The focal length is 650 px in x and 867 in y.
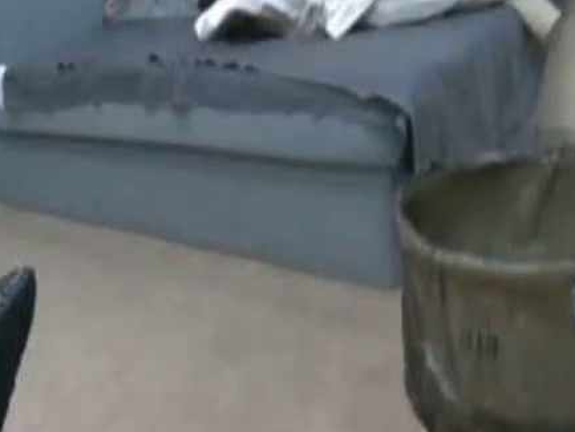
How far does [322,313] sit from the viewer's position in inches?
44.36

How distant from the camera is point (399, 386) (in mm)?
937

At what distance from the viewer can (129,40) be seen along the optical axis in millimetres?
1653

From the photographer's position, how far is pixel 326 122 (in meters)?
1.105

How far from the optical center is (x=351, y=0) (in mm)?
1335

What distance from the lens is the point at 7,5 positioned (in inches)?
70.61

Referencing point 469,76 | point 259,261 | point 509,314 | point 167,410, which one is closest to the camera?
point 509,314

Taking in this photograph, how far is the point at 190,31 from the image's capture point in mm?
1579

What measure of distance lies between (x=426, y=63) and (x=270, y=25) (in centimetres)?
42.9

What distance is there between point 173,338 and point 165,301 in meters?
0.128

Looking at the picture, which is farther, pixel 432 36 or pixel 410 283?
pixel 432 36

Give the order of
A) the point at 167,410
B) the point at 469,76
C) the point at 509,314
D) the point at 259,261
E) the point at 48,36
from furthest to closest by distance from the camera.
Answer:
the point at 48,36, the point at 259,261, the point at 469,76, the point at 167,410, the point at 509,314

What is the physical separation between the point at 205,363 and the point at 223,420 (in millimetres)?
138

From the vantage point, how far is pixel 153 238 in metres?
1.492

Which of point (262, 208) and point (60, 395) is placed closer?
point (60, 395)

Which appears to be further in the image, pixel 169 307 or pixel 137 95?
pixel 137 95

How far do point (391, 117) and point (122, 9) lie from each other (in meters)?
1.204

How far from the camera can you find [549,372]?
0.589 meters

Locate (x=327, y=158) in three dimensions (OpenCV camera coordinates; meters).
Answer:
(0.066, -0.068, 1.124)

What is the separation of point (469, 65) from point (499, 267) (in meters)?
0.673

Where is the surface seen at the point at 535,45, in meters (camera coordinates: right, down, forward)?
(0.517, -0.262, 1.451)

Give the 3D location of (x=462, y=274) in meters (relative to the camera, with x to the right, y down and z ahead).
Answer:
(0.152, 0.040, 0.587)

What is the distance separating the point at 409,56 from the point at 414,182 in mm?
419
